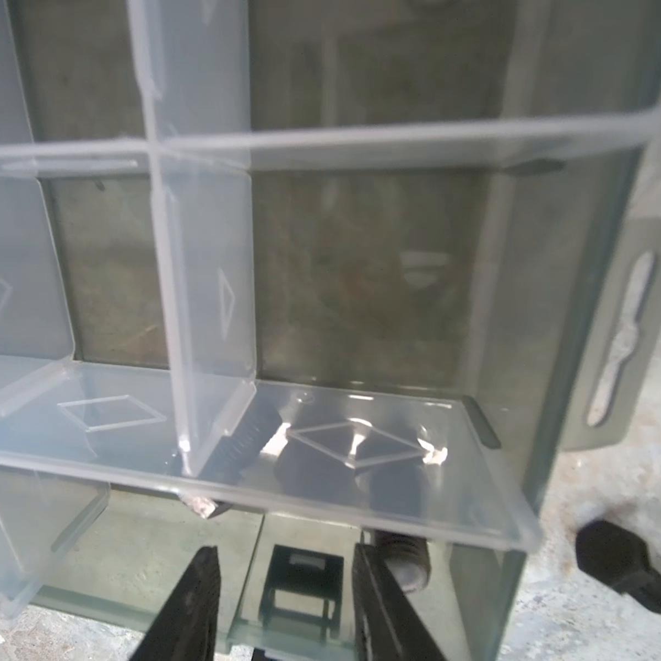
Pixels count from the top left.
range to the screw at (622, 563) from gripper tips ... 4.6 inches
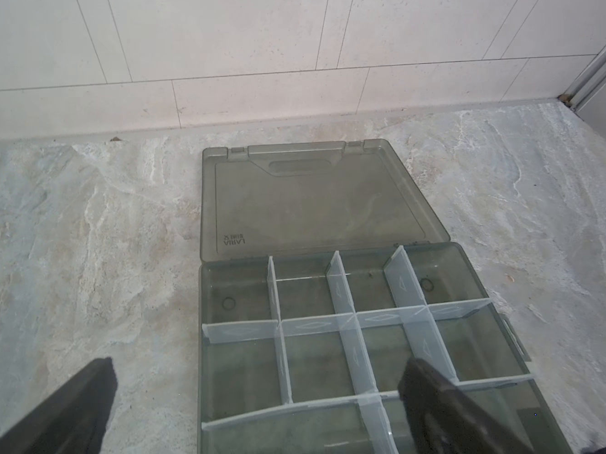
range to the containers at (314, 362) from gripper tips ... 10.0 inches
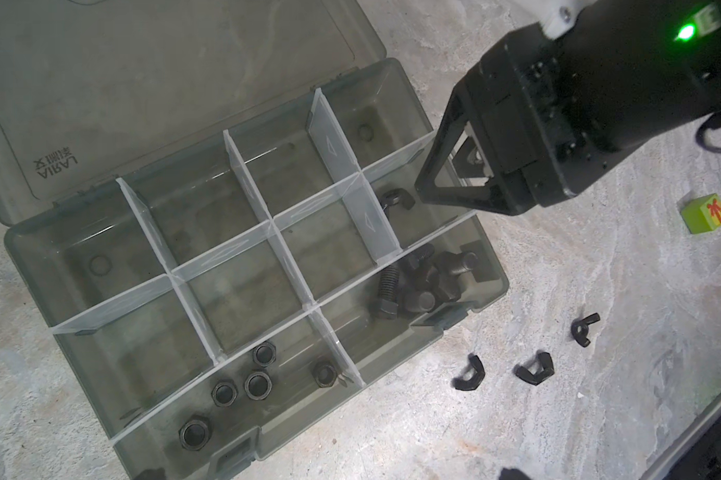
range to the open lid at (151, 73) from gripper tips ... 12.3 inches
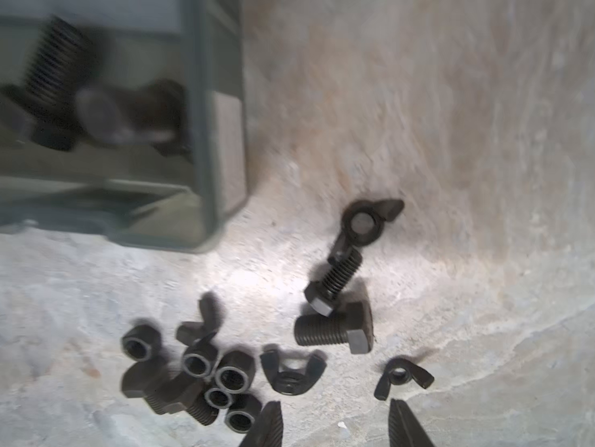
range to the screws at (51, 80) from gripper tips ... 6.6 inches
